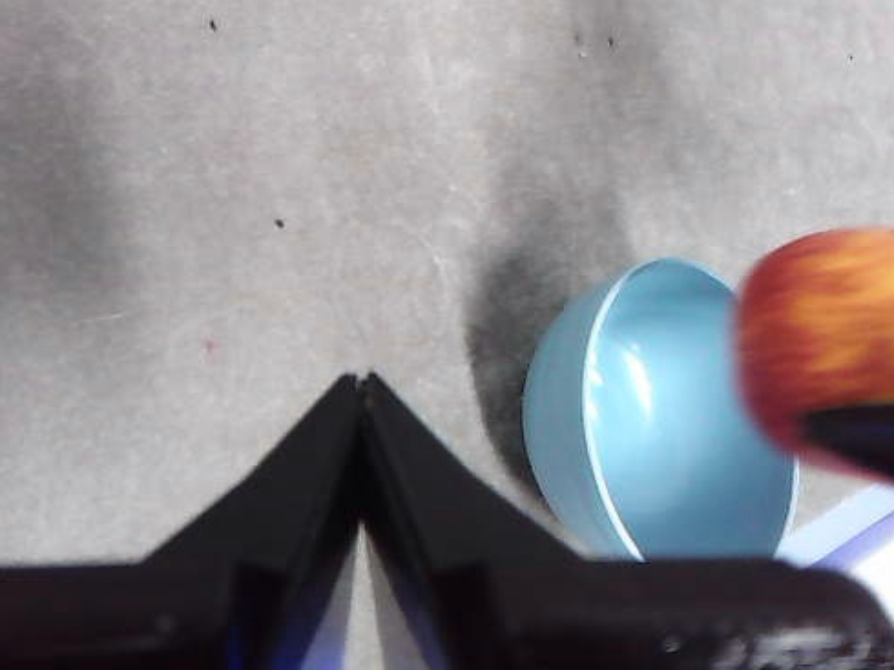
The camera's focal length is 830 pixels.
To drop the bowl at (650, 459) out of the shot soonest, which way should the camera pan, left or right?
[A] left
[B] right

[A] left

Pushing the bowl at (650, 459) leftward: does that bring it nearer the image centre?
[A] yes
[B] no

[A] yes

Which way should the camera pan to bring the apple at (832, 309) to the middle of the frame: left or right?
[A] left
[B] right

[B] right

If this picture were projected onto a translucent screen, which side would the apple at (832, 309) be on for someone watching from behind it: left or right?
[A] right
[B] left

[B] left

